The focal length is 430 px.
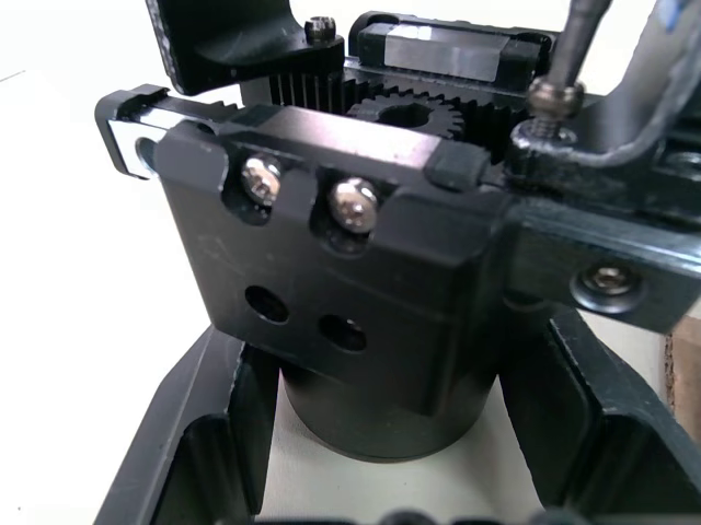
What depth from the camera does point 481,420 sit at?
90mm

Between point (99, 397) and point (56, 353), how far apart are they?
18mm

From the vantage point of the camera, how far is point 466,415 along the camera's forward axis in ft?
0.245

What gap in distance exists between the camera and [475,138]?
2.51 inches

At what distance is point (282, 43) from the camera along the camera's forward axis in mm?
65

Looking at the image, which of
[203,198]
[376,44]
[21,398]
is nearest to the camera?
[203,198]

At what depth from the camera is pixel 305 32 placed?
6.8 centimetres

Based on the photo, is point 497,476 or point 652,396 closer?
point 652,396

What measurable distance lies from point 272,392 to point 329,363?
1.06 inches

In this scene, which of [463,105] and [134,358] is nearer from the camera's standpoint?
[463,105]

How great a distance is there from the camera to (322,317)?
0.048m

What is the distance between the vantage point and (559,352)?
63 millimetres

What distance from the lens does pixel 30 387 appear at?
9.3cm

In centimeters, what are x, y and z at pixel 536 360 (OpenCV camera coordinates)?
(2.9, 1.6, 6.7)

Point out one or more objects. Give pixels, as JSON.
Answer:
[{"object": "screw", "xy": [556, 100]}]

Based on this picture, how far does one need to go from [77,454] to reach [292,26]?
0.090 meters

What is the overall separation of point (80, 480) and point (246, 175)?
0.073 m

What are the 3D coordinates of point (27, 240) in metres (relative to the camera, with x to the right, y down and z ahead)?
(-0.098, -0.006, 0.128)
